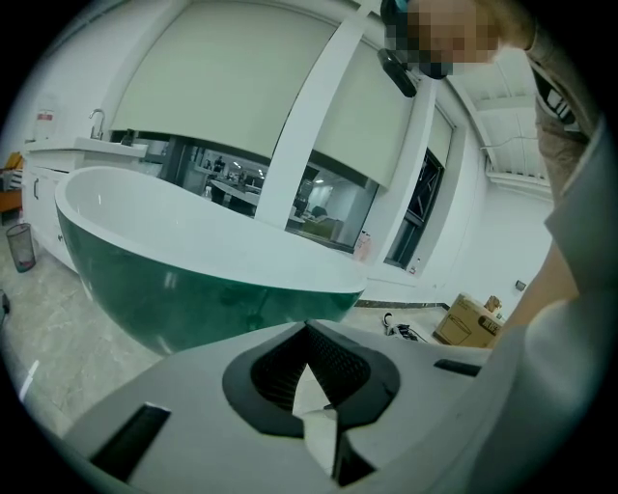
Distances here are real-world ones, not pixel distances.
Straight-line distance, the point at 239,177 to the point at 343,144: 840mm.
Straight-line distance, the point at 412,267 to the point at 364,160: 1303mm.
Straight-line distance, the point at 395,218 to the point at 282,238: 912mm.
